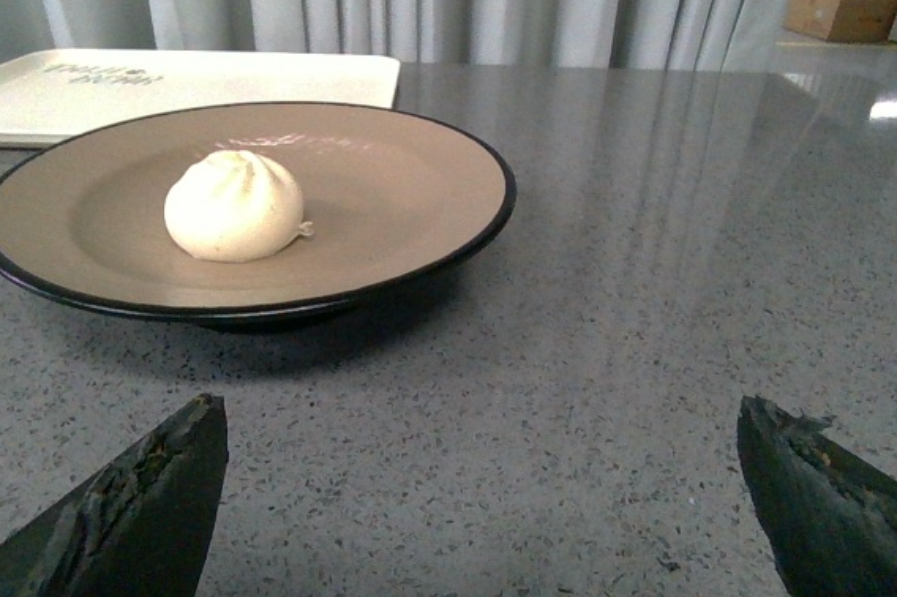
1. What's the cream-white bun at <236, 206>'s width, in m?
Approx. 0.055 m.
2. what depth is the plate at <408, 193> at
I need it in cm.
Approx. 31.3 cm.
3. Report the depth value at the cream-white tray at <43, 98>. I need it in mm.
Approx. 555 mm.
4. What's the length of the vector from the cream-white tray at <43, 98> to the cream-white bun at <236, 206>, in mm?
Approx. 423 mm.
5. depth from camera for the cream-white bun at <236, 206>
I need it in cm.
Approx. 24.9 cm.
